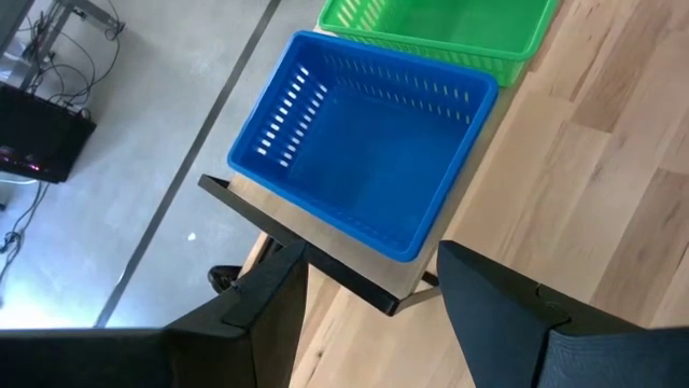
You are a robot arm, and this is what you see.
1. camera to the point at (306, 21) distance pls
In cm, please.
Close to 173.9cm.
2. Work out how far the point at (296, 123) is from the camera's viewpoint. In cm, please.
Around 27.9cm.
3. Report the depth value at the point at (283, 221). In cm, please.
The point at (283, 221) sits about 29.6cm away.
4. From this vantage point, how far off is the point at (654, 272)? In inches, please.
Maybe 11.9in.
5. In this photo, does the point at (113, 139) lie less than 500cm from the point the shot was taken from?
yes
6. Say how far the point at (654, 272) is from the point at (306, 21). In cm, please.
178.5cm or so.
